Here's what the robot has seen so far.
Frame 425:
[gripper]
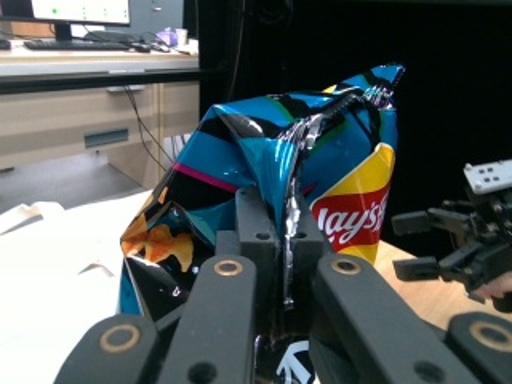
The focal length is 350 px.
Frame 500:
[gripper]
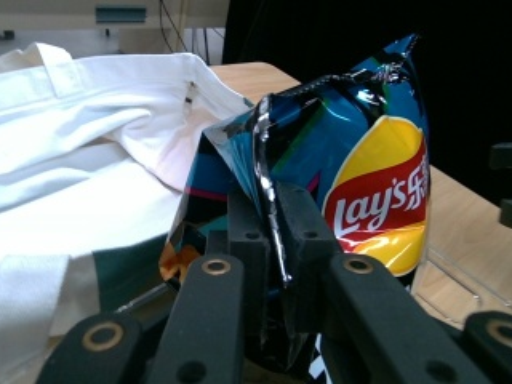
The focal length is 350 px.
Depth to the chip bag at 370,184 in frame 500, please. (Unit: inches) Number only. 4.9
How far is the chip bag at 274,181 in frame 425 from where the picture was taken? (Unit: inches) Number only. 3.8
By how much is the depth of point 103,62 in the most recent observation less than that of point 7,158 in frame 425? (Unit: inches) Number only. 39.5
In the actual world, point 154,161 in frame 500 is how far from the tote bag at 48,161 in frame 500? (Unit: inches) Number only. 3.7
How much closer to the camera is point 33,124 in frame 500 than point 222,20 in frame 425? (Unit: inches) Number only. 45.4
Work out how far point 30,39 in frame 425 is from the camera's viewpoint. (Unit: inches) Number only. 59.3
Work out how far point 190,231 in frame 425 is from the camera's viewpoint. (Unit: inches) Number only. 5.7
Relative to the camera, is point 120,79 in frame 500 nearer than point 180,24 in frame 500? Yes
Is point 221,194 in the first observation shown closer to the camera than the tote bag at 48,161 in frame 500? Yes
